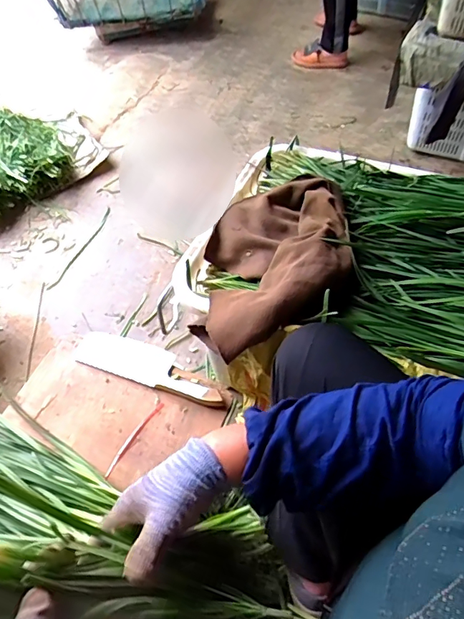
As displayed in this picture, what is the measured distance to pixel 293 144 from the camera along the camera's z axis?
0.956 meters

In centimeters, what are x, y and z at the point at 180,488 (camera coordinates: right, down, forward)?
(-4.6, 16.0, 39.8)

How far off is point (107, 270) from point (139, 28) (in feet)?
4.837

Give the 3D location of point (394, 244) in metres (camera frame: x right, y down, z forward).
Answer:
(0.285, -0.113, 0.781)

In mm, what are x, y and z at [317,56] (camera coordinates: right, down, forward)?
(387, -1141, 2017)

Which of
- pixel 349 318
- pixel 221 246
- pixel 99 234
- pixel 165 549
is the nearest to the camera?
pixel 165 549

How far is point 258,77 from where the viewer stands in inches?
75.34

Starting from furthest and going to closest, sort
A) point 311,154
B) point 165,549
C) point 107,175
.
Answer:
point 107,175, point 311,154, point 165,549

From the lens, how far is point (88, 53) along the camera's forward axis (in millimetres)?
2119

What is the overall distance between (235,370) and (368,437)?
45.5cm

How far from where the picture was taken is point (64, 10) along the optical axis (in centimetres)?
205.8

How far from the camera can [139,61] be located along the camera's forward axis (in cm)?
204.7

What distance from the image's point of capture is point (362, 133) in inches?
66.69

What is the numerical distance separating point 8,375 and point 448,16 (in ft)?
5.162

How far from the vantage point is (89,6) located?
207.6cm

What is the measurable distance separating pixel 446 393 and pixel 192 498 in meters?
0.245

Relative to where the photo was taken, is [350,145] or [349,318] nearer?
[349,318]

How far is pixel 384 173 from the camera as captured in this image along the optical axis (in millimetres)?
884

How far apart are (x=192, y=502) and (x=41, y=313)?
951mm

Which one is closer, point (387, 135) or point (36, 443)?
point (36, 443)

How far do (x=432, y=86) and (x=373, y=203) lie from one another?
739 millimetres

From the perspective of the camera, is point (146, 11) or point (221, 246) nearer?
point (221, 246)

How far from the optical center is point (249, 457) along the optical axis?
1.325 feet
